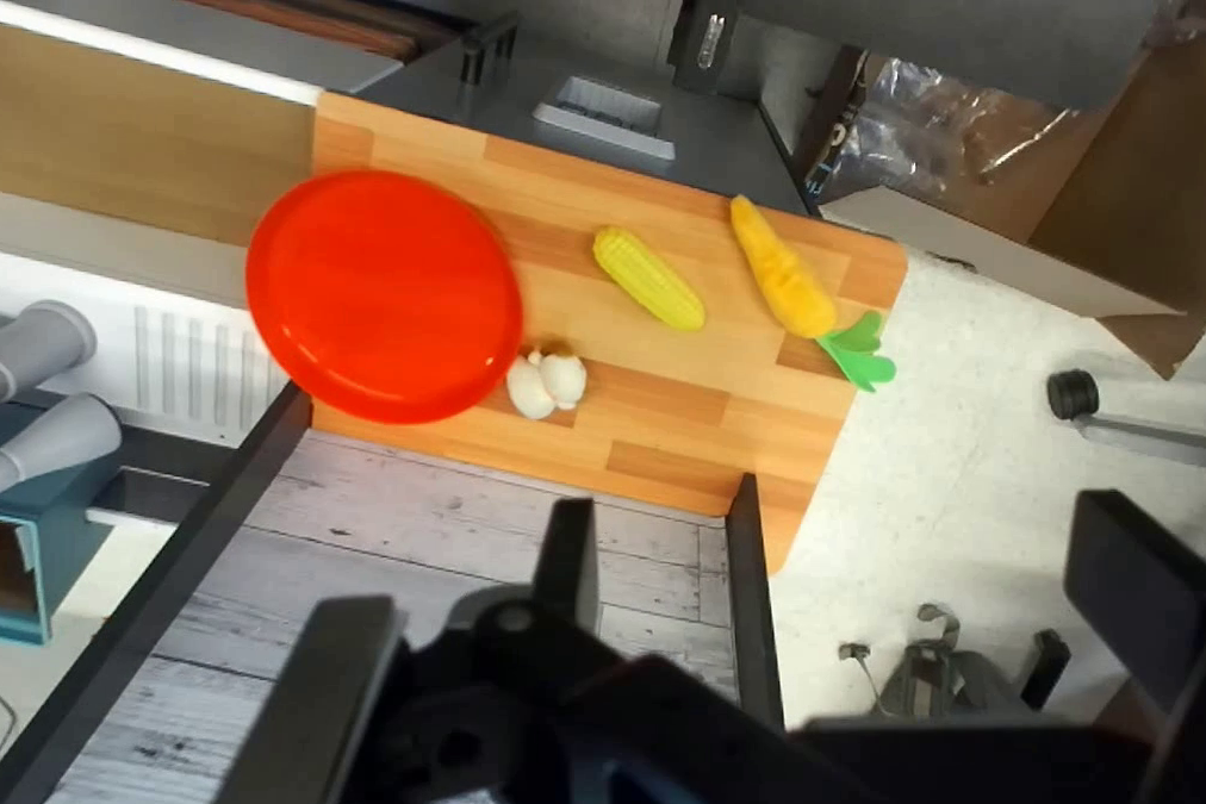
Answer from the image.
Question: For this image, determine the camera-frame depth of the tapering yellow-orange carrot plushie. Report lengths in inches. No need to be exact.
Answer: 22 in

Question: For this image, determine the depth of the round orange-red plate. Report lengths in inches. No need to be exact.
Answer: 24 in

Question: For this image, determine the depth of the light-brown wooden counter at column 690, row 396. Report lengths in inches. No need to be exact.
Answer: 25 in

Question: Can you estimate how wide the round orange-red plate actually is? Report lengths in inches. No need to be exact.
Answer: 7 in

